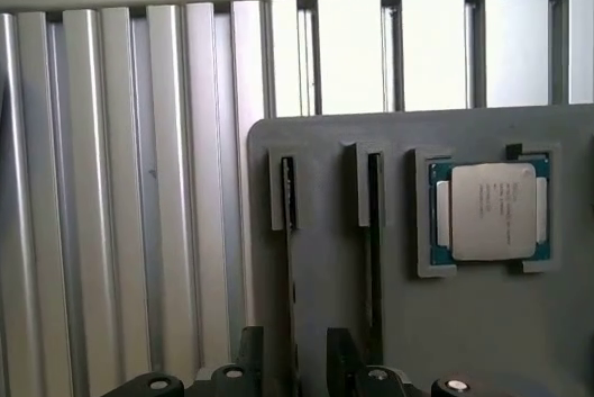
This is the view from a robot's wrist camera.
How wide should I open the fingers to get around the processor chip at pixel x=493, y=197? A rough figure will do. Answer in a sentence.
To fit around the processor chip at pixel x=493, y=197, the fingers should spread 4 centimeters.
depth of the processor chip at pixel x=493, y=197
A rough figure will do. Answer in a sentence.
Relative to the camera, the processor chip at pixel x=493, y=197 sits at a depth of 19 centimeters.
